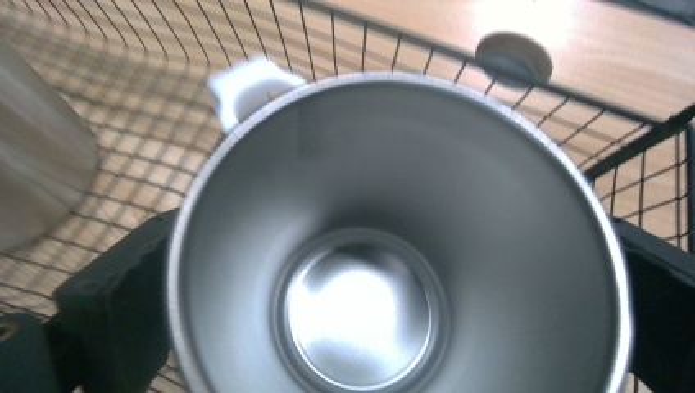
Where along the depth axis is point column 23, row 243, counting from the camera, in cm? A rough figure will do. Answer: Around 16cm.
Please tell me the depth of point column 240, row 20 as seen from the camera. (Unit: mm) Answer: The camera is 232mm from point column 240, row 20.
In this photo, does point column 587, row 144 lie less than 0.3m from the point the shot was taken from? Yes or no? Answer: Yes.
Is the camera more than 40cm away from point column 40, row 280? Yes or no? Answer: No.
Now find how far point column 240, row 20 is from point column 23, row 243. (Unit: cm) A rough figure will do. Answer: About 17cm, straight-line.
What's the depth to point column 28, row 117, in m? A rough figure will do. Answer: Around 0.14m.
